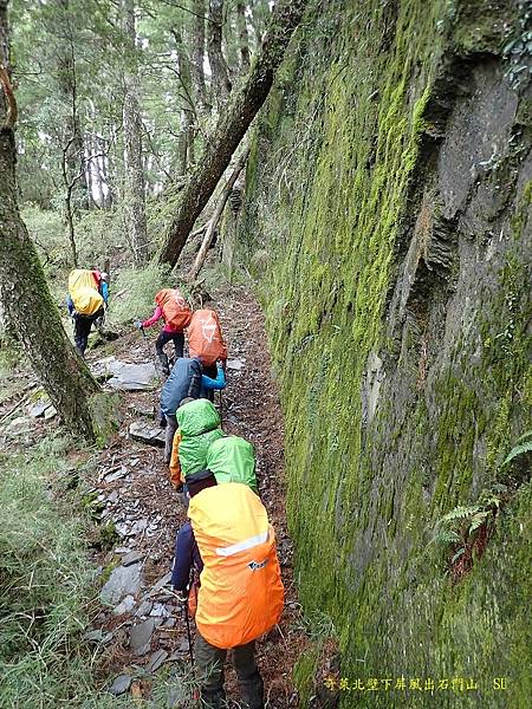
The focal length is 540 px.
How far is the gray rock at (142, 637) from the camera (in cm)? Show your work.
Edges: (147, 618), (138, 656)
Physical size ≈ 35.6 cm
Size in pixels = √((147 - 138)² + (656 - 618)²) = 39 px
Depth = focal length · physical size / size in pixels = 540 · 35.6 / 39 = 492.9 cm
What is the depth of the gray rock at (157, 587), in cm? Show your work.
Edges: (144, 598), (171, 576)
Physical size ≈ 34.8 cm
Size in pixels = √((171 - 144)² + (598 - 576)²) = 35 px
Depth = focal length · physical size / size in pixels = 540 · 34.8 / 35 = 536.9 cm
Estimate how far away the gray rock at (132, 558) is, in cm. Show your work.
Edges: (121, 562), (143, 554)
Physical size ≈ 24.9 cm
Size in pixels = √((143 - 121)² + (562 - 554)²) = 23 px
Depth = focal length · physical size / size in pixels = 540 · 24.9 / 23 = 584.6 cm
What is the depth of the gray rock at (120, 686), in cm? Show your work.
Edges: (127, 674), (115, 696)
Physical size ≈ 20.5 cm
Size in pixels = √((127 - 115)² + (696 - 674)²) = 25 px
Depth = focal length · physical size / size in pixels = 540 · 20.5 / 25 = 442.8 cm
